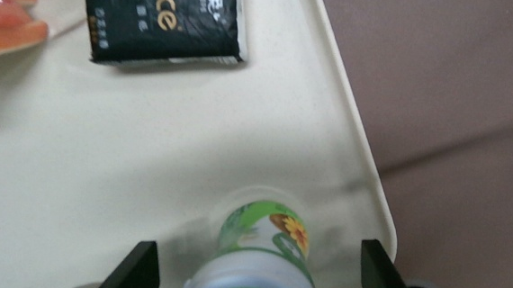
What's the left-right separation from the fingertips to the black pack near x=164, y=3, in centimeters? left: 4.6 cm
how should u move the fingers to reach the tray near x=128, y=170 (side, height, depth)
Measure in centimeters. left: 8.0 cm; up: 2.2 cm; forward: 4.5 cm
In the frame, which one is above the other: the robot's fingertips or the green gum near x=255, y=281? the robot's fingertips
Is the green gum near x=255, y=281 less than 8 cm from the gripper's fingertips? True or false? true
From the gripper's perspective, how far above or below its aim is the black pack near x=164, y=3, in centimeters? up: 10.8 cm
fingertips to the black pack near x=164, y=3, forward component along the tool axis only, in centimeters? around 1.8 cm
